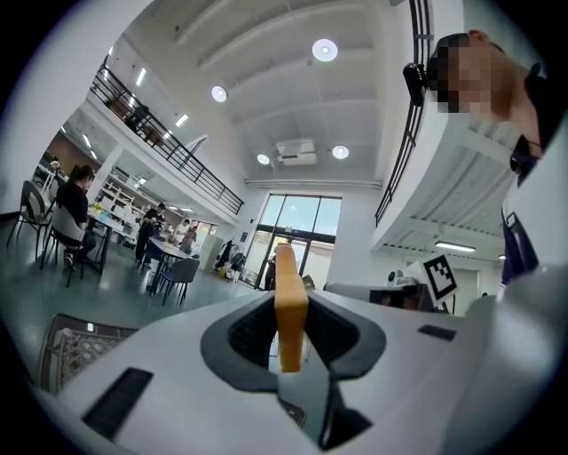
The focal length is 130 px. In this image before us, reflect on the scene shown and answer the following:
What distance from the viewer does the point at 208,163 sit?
4.666 metres

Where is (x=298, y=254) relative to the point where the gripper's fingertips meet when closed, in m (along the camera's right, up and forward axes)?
(0.466, -0.954, 4.702)

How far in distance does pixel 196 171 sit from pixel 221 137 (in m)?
1.864

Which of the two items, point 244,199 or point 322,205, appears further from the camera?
point 244,199

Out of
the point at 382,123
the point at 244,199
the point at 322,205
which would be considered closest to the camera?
the point at 382,123

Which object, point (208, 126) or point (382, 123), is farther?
point (208, 126)

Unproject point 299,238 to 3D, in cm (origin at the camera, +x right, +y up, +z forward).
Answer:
(52.5, -43.8, 502.3)

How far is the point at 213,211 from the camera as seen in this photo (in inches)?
192.94

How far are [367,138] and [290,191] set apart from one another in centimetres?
361.1

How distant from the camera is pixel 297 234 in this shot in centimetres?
510.9

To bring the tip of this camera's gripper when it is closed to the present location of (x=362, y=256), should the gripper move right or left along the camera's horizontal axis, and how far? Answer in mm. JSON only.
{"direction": "right", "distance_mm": 2432}

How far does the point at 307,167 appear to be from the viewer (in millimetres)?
5590

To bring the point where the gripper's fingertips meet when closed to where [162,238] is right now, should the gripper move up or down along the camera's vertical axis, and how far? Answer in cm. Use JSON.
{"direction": "down", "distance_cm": 19.5}

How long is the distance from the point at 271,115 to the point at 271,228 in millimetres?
4380

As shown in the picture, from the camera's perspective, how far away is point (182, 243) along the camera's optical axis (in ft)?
13.937

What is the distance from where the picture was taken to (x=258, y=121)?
429.1cm

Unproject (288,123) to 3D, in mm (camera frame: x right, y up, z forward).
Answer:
(116, 3729, 4104)

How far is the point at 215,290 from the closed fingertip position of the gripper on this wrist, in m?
3.849

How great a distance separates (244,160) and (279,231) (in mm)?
3858

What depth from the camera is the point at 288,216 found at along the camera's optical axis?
5.551 meters

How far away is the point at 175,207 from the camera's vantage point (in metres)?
5.884

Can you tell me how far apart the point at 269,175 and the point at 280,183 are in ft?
3.046

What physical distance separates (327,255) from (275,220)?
2.545 m

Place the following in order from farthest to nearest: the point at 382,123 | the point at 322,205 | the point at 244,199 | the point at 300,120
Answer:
the point at 244,199
the point at 322,205
the point at 300,120
the point at 382,123

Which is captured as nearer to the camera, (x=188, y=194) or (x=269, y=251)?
(x=188, y=194)

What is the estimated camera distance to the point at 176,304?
1.545 metres

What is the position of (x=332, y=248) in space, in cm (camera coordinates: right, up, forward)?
(162.8, -74.5, 449.8)
